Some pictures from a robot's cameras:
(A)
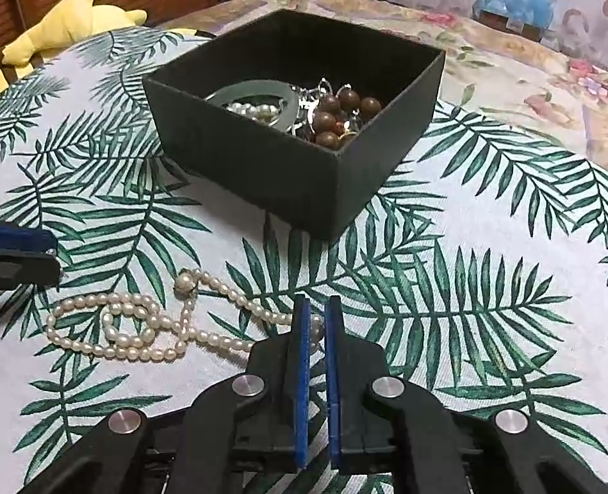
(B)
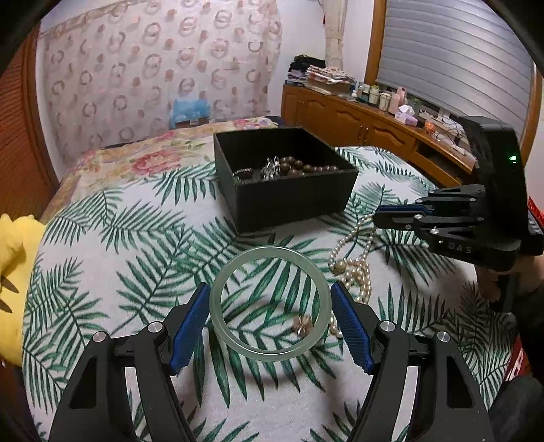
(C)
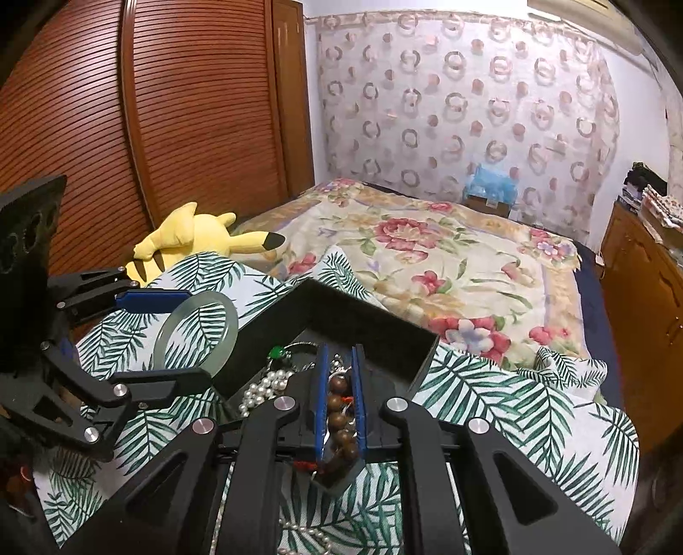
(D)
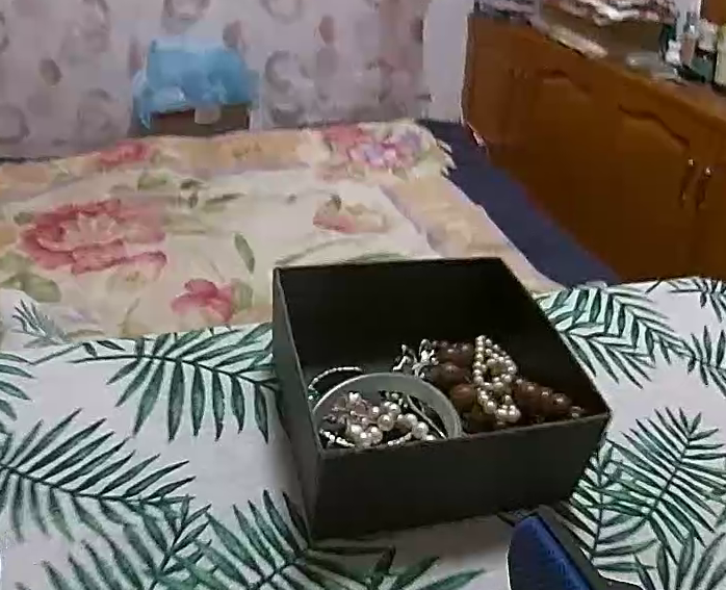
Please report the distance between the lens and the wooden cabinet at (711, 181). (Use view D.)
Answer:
Around 133.0 cm
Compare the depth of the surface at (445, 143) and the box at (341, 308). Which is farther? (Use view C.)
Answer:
The surface at (445, 143)
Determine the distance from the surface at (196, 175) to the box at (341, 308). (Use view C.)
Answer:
Around 96.2 cm
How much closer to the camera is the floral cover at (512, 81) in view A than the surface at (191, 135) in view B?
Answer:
22.3 cm
